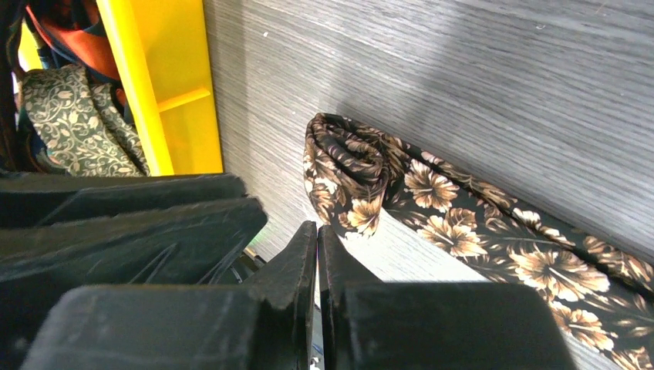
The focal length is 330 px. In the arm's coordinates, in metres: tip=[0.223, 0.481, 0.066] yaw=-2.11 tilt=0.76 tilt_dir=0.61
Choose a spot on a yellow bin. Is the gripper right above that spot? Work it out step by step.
Yellow bin: at (160, 48)
Spot straight below the gripper: (337, 213)
Offset right in the picture ≈ -0.128 m
Offset up in the picture ≈ 0.060 m
Picture right, in the arm's axes = (cos(yaw), sin(yaw)) = (cos(-2.11), sin(-2.11)) = (-0.513, -0.858)
Picture up, in the arm's axes = (-sin(yaw), cos(yaw)) = (0.858, -0.513)
Move = offset right × picture right + offset up × picture up = -0.128 × (-0.513, -0.858) + 0.060 × (0.858, -0.513) = (0.117, 0.079) m
Target = tip + move = (0.223, 0.481) + (0.117, 0.079) = (0.340, 0.560) m
Length of the move = √(0.117² + 0.079²) = 0.141 m
Lined up (within 0.02 m)? 0.141 ≥ 0.02, so no
